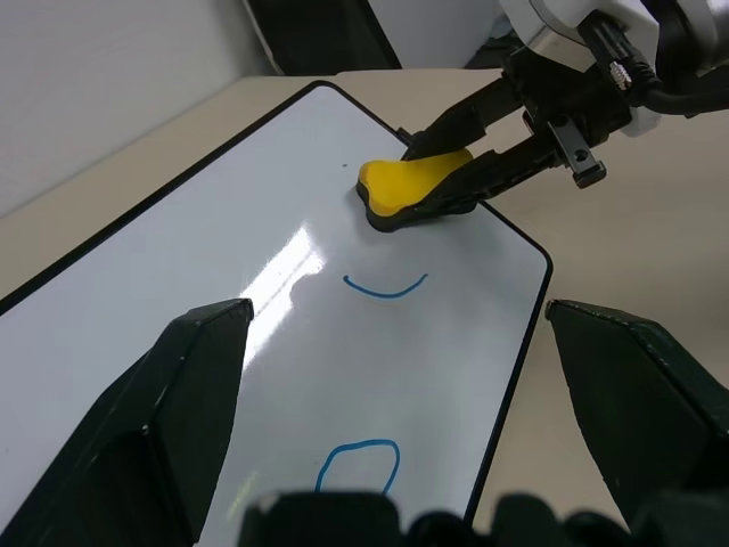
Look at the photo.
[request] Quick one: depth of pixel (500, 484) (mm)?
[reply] 210 millimeters or so.
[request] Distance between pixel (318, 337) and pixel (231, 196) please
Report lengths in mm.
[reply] Approximately 84 millimeters.
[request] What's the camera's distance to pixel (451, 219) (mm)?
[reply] Maybe 279 millimeters.
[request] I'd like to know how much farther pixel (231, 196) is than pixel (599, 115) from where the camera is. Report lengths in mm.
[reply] by 30 millimeters
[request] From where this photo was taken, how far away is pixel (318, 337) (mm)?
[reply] Estimated at 207 millimeters.
